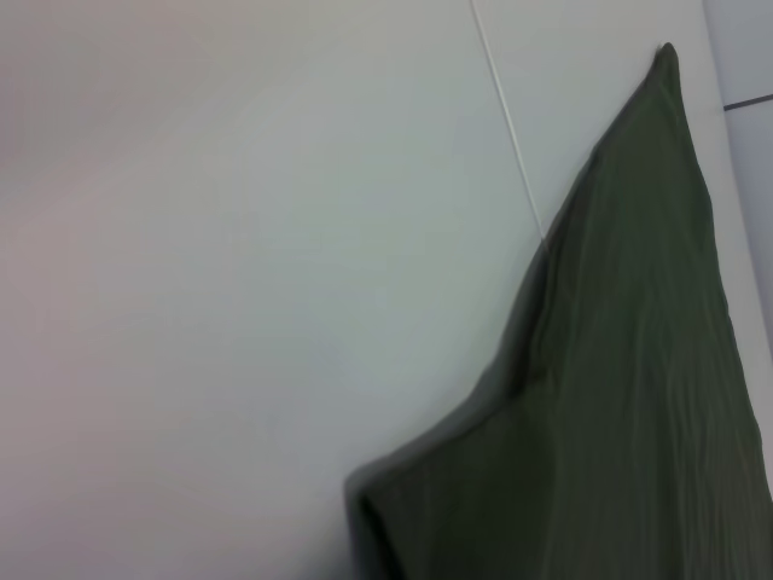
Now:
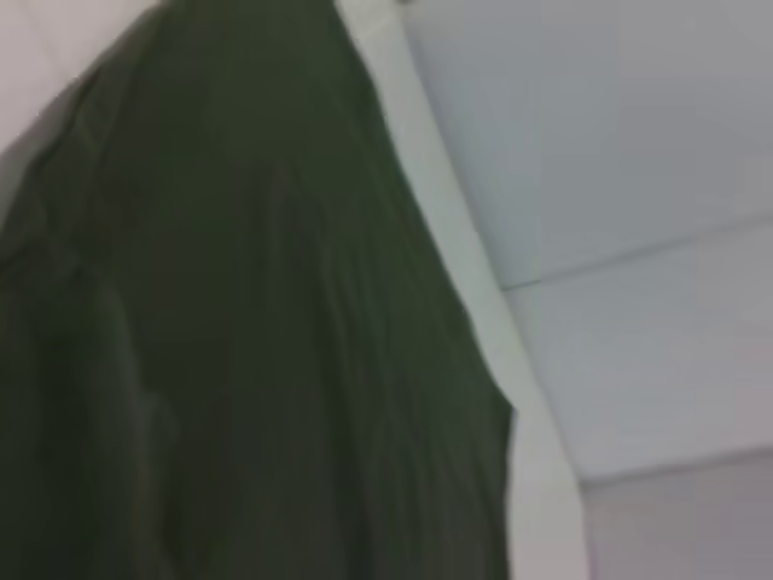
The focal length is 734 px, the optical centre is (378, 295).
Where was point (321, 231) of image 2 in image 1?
[667, 353]
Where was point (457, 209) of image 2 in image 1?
[754, 318]
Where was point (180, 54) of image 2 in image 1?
[602, 210]
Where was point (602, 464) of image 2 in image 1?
out of view
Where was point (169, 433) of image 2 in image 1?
[578, 536]
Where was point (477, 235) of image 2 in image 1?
[767, 342]
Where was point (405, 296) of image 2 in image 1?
[714, 413]
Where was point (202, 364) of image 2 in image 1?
[596, 478]
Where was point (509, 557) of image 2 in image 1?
out of view
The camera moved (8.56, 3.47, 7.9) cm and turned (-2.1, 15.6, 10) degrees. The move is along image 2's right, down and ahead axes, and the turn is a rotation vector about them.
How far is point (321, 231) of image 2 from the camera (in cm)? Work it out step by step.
Match in image 1: (667, 353)
Lens distortion: small
With the camera's turn undone = (667, 353) rotated by (2.1, -15.6, -10) degrees = (457, 292)
Shift in x = 457 − 321 = 136 px
Pixels from centre = 457 − 378 = 79 px
Depth = (focal length × move right − pixels from centre × move ahead) ÷ shift = (734 × 8.56 − 79 × 7.9) ÷ 136 = (6283.04 − 624.1) ÷ 136 = 5658.94 ÷ 136 = 41.6 cm
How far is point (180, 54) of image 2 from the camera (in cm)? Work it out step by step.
Match in image 1: (602, 210)
Lens distortion: small
With the camera's turn undone = (602, 210) rotated by (2.1, -15.6, -10) degrees = (378, 167)
Shift in x = 378 − 180 = 198 px
Pixels from centre = 378 − 378 = 0 px
Depth = (focal length × move right − pixels from centre × move ahead) ÷ shift = (734 × 8.56 − 0 × 7.9) ÷ 198 = (6283.04 − 0) ÷ 198 = 6283.04 ÷ 198 = 31.7 cm
